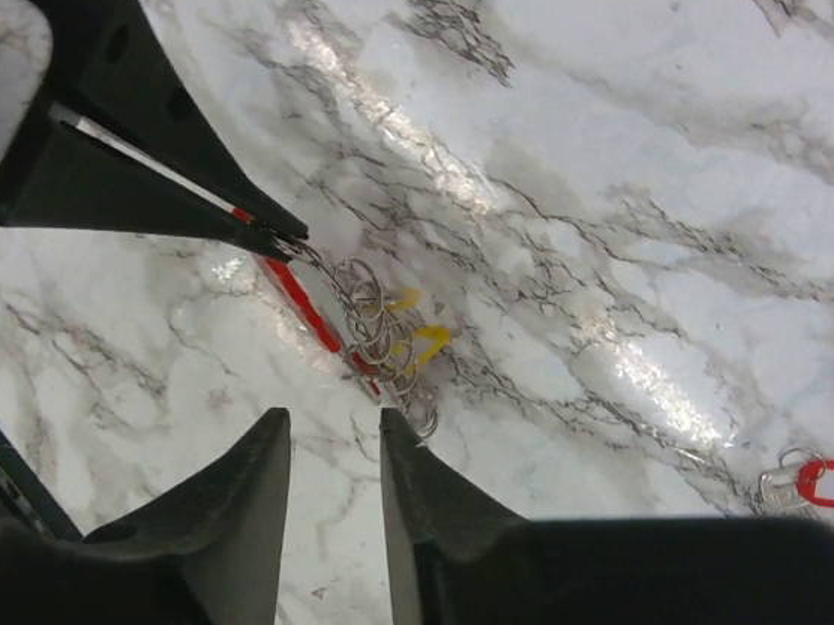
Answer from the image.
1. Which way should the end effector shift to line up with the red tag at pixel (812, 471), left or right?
Right.
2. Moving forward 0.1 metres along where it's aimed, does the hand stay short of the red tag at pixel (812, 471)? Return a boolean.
False
